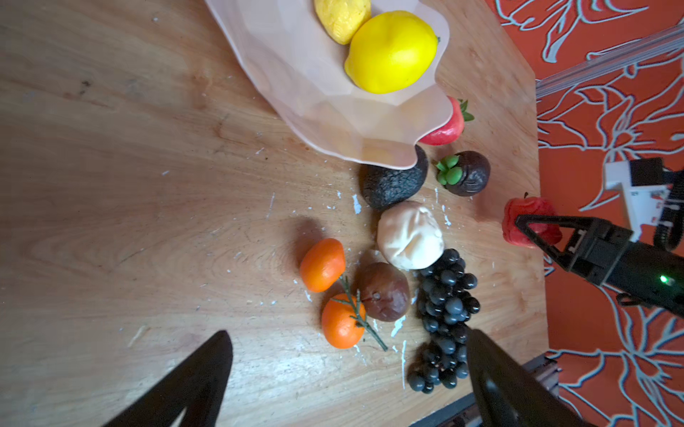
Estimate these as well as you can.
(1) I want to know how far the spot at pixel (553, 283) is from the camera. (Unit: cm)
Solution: That's 65.8 cm.
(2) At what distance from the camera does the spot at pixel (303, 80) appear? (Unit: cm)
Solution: Roughly 22.3 cm.
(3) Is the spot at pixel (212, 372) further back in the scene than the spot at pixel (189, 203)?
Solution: No.
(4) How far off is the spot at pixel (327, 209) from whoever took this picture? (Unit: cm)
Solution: 23.6 cm from the camera.
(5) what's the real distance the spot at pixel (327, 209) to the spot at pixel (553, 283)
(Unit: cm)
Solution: Just about 75.1 cm.
